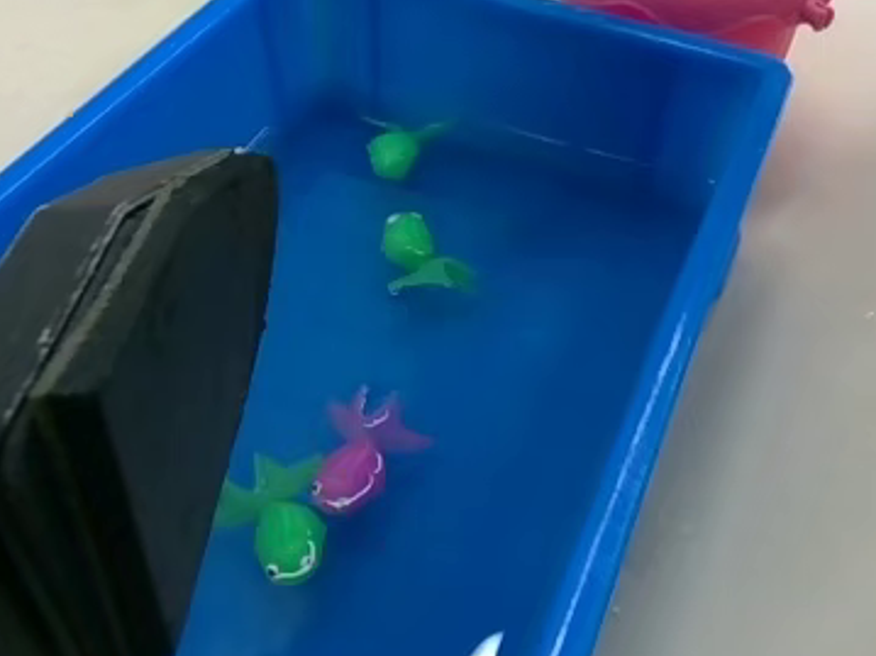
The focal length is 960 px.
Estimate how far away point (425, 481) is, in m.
0.260
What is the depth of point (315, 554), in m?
0.241
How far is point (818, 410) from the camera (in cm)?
29.3
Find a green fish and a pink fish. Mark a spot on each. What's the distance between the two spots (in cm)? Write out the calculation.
Green fish: pixel (289, 532), depth ≈ 23.9 cm
Pink fish: pixel (350, 479), depth ≈ 25.4 cm
Gap in the image plane ≈ 1.6 cm
Depth gap = 25.4 - 23.9 = 1.5 cm
Straight-line distance = √(gap in the image plane² + depth gap²) = √(1.6² + 1.5²) = 2.2 cm
